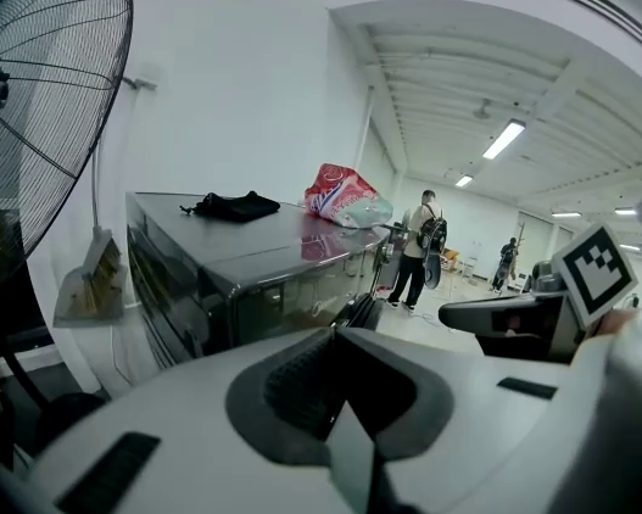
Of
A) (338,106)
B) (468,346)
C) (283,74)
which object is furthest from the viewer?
(468,346)

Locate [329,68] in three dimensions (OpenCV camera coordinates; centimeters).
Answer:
(4.4, -142.6, 98.8)

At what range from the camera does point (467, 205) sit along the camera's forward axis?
389.9 centimetres

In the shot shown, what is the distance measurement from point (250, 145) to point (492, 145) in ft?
9.946

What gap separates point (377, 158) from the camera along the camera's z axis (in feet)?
9.940

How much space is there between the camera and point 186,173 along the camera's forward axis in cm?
61.1

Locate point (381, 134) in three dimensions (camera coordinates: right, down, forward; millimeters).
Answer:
(1049, -2125, 2685)

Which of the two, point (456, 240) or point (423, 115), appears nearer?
point (423, 115)

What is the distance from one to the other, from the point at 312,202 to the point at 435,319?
2.527 meters

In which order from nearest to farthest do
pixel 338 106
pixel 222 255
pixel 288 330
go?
1. pixel 222 255
2. pixel 288 330
3. pixel 338 106

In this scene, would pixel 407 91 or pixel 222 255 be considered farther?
pixel 407 91

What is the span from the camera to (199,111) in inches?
20.78

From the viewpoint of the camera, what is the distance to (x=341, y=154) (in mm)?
1644

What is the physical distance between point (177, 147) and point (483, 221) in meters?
5.783

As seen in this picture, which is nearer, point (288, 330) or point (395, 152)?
point (288, 330)

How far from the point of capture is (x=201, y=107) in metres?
0.527

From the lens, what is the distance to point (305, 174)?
1.278 metres

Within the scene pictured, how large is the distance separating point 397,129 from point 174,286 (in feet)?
12.774

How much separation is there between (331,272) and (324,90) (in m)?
1.532

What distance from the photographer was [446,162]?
11.501 feet

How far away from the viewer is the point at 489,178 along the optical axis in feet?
10.308

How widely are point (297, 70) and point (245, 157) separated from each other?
67.1cm

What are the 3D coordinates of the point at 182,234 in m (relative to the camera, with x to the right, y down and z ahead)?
(-0.134, -0.019, 0.154)
